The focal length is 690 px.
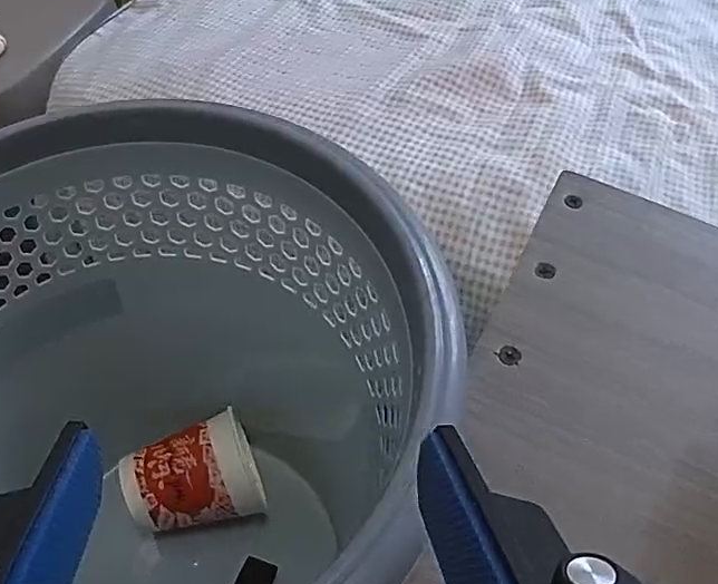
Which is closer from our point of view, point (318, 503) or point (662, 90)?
point (318, 503)

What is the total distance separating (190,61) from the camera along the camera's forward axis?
532mm

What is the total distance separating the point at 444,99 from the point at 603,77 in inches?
5.48

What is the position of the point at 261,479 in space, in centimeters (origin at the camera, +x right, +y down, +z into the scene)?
(-6.2, 12.3, 43.4)

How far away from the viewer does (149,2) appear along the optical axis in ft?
2.068

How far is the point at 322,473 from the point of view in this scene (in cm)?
42.3

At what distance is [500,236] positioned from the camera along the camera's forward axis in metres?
0.408

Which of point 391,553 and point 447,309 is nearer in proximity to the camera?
point 391,553

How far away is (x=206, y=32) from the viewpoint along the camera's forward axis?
22.09 inches

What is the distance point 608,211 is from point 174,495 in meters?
0.288

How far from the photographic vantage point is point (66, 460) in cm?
9.9

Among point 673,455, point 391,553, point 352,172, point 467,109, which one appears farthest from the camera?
point 467,109

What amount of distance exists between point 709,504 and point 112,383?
0.337 meters

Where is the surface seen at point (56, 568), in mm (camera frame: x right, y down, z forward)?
(-42, 41, 86)

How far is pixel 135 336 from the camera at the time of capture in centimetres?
38.3

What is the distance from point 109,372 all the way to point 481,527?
0.345m

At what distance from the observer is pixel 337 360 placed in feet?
1.082
